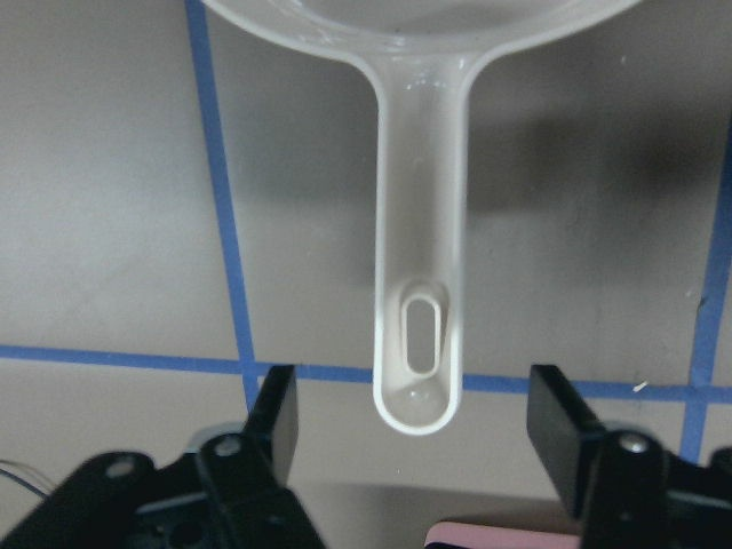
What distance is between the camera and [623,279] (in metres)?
0.25

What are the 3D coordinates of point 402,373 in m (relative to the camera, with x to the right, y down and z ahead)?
(0.013, 0.043, 0.225)

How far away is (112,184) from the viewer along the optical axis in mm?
293

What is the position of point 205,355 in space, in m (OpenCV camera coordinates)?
(-0.097, 0.048, 0.309)

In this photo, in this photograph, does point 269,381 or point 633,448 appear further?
point 269,381

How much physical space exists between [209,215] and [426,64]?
139 mm

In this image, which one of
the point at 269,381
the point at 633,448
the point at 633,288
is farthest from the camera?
the point at 633,288

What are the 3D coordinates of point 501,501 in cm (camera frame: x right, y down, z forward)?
(7.1, 12.5, 28.9)

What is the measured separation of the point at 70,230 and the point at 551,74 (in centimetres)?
27.0

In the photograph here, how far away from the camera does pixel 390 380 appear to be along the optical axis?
222 mm

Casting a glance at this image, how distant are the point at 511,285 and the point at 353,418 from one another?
0.11 meters

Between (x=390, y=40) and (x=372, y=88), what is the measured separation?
0.03 m

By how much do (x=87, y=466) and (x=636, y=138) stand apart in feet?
0.79

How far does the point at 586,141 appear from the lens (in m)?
0.24

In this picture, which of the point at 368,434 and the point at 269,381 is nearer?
the point at 269,381

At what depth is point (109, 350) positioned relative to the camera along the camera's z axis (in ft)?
1.06

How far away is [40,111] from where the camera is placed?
0.29m

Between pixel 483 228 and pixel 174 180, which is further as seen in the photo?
pixel 174 180

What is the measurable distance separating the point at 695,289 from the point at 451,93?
0.481ft

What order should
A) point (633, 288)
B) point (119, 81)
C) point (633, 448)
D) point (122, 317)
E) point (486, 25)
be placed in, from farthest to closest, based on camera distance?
point (122, 317) → point (119, 81) → point (633, 288) → point (486, 25) → point (633, 448)

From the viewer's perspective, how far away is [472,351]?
27.1cm

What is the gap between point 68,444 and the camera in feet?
1.13

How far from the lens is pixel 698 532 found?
93 mm
